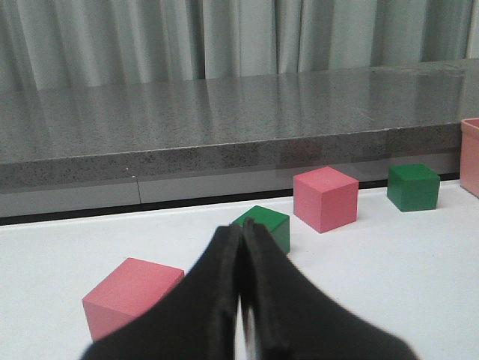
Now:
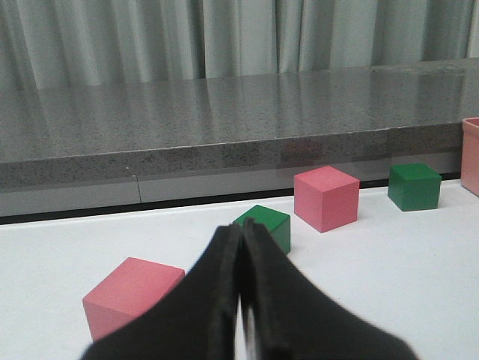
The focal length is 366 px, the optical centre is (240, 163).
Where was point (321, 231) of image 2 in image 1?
[320, 231]
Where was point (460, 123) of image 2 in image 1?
[459, 123]
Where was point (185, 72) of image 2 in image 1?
[185, 73]
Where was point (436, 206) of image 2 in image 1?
[435, 207]
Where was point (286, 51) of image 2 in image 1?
[285, 52]
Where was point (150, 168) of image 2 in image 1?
[149, 169]
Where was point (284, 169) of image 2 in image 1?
[284, 170]
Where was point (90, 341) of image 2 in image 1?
[90, 342]
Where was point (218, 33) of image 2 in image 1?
[218, 34]
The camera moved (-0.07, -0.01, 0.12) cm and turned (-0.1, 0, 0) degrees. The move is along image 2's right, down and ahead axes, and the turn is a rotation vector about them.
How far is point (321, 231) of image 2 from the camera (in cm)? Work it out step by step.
In image 1: (320, 231)
Lens distortion: small
With the camera's turn undone = (320, 231) rotated by (0.1, 0, 0) degrees = (320, 230)
Disparity in x = 320 − 321 = -1 px, too small to triangulate
Depth ≈ 47.2 cm
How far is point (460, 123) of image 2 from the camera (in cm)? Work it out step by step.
In image 1: (459, 123)
Lens distortion: small
With the camera's turn undone = (459, 123) rotated by (0.1, 0, 0) degrees = (459, 122)
Disparity in x = 459 − 460 = -1 px, too small to triangulate
Depth ≈ 54.7 cm
